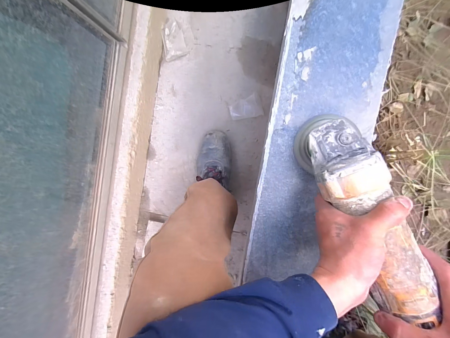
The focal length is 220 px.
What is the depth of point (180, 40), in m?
0.714
